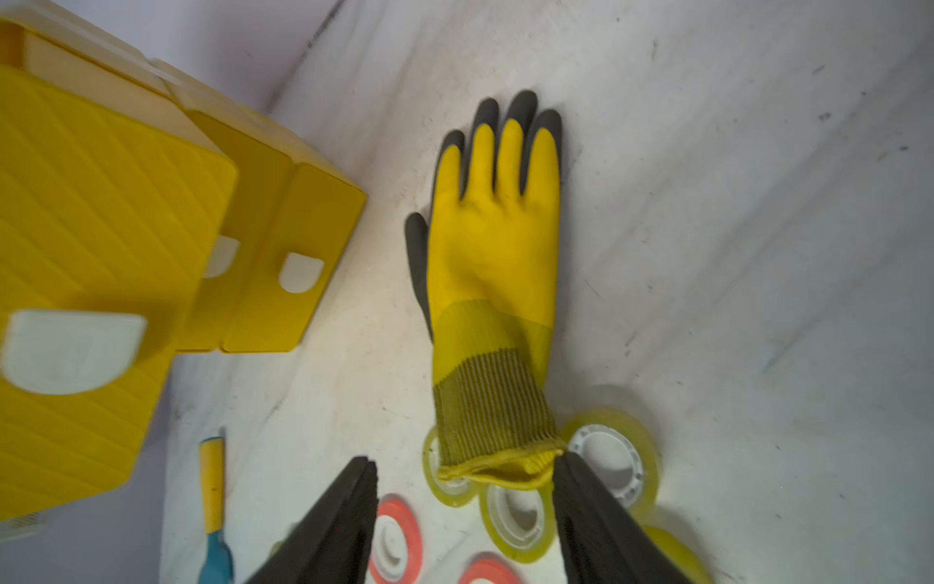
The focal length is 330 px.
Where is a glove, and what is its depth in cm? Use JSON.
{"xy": [484, 258], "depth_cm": 20.3}
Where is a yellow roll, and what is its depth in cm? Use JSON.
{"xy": [604, 424], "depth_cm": 16.3}
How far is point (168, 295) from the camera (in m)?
0.15
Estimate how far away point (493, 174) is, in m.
0.22
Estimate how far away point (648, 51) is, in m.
0.20
